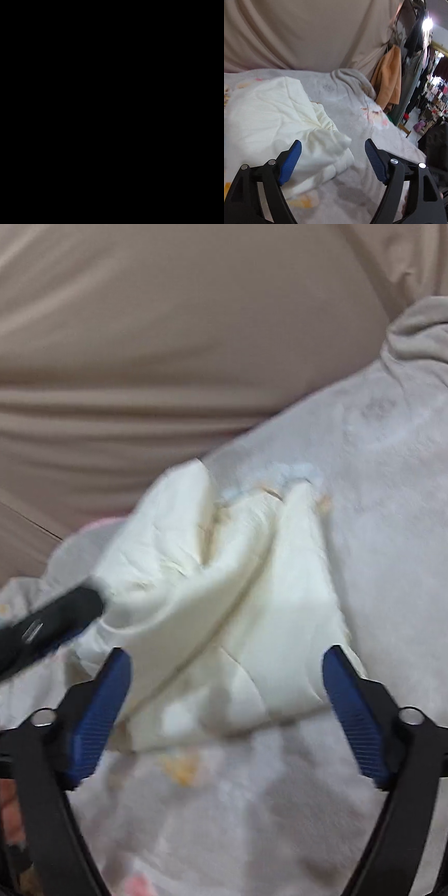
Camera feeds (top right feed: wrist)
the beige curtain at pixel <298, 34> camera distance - 41 cm
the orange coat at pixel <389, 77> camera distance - 72 cm
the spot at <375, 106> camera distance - 69 cm
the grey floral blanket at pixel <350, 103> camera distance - 57 cm
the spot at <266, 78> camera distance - 41 cm
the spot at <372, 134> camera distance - 46 cm
